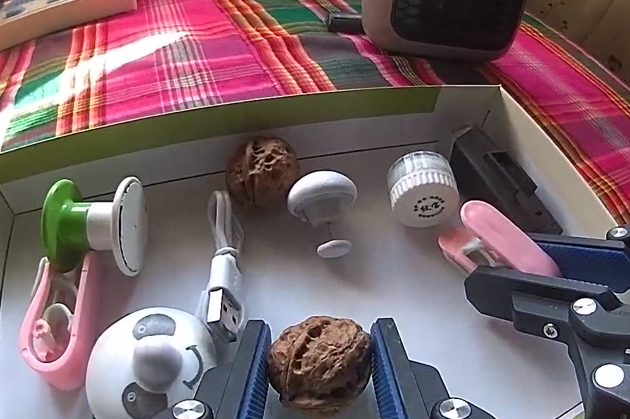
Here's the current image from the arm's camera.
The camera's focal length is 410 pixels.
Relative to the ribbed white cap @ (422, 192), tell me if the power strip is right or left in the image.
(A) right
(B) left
(B)
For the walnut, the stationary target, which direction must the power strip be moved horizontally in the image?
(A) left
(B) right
(B)
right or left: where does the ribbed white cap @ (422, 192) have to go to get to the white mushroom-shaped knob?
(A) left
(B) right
(A)
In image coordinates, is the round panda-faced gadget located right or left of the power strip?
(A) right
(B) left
(A)
